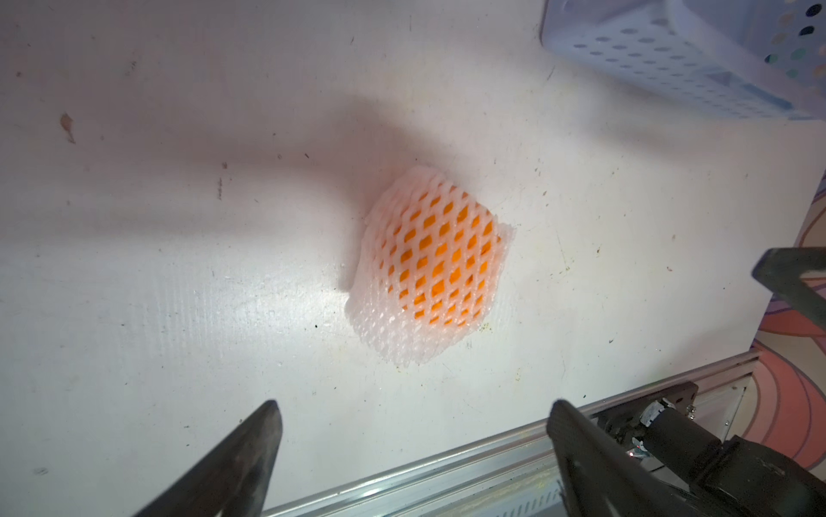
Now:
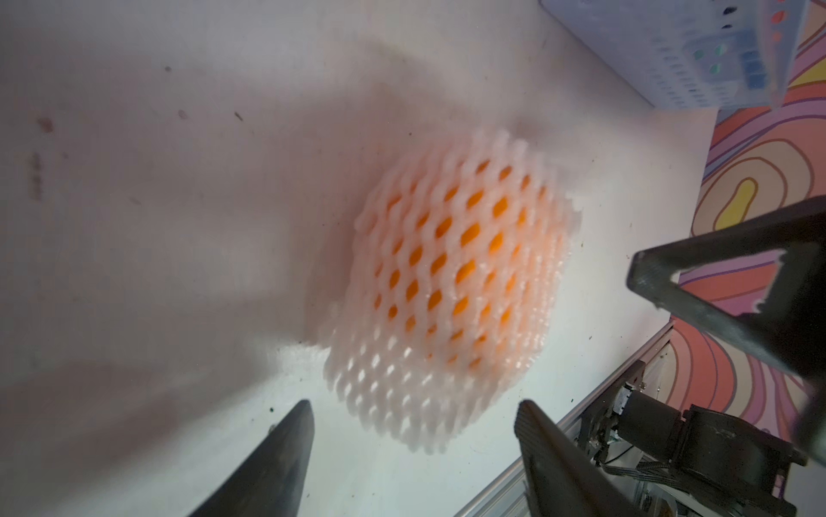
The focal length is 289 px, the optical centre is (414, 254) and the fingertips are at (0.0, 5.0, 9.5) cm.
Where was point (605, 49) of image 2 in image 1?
[620, 74]
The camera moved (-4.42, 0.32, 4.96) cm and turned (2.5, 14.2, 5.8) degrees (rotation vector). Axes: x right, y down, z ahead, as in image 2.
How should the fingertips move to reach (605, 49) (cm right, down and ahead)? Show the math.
In image 1: (620, 74)
Lens distortion: small
Corrected for the turn = (620, 74) rotated by (-2.5, -14.2, -5.8) degrees = (508, 97)
Parallax in x = 508 - 605 = -97 px
Pixels from centre = 508 - 414 = 94 px
Depth = (focal length * move right - pixels from centre * move ahead) / parallax = (289 * (-4.42) - 94 * 4.96) / (-97) = (-1277.38 - 466.24) / (-97) = -1743.62 / (-97) = 18.0 cm
Right of the camera ≈ 11.9 cm
Down from the camera ≈ -11.9 cm
Offset = (right, down, depth) - fingertips = (11.9, -11.9, 18.0) - (0.0, 5.0, 9.5) = (11.9, -16.9, 8.5) cm
Between the fingers? no
